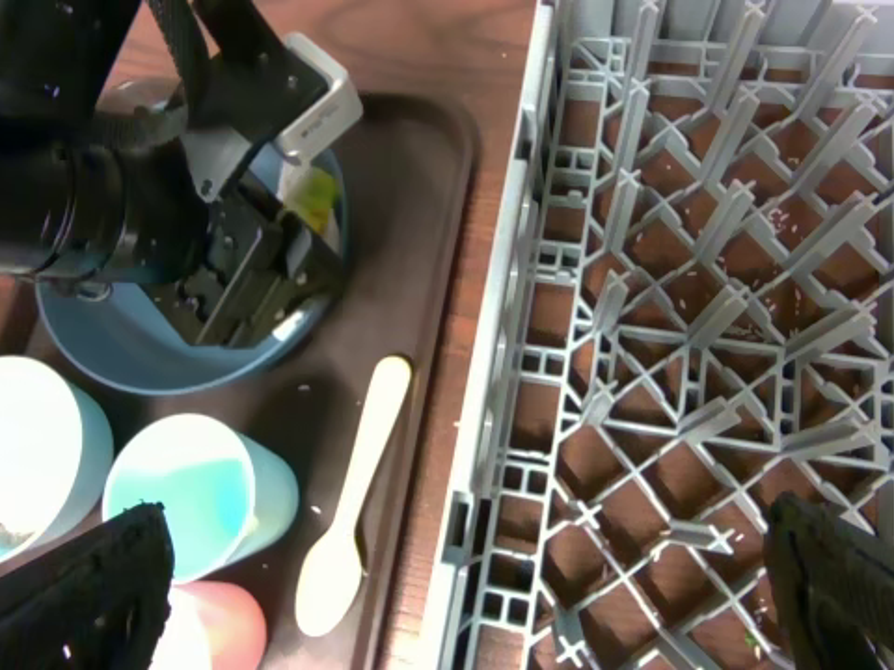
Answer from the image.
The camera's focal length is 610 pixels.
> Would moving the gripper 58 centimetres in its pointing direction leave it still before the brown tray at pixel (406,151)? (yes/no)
No.
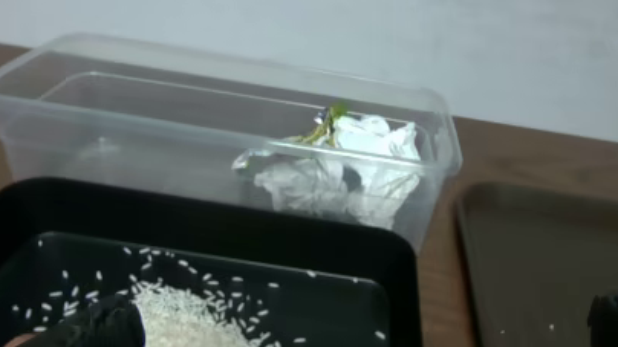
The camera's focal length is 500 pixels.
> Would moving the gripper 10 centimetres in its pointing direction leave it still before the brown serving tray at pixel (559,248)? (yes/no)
Yes.
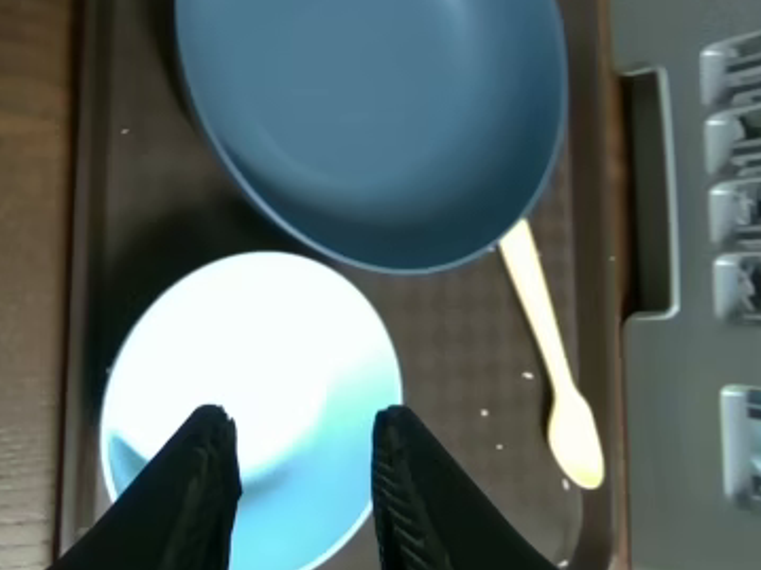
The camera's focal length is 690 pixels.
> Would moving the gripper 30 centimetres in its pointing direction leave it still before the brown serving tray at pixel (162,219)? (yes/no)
No.
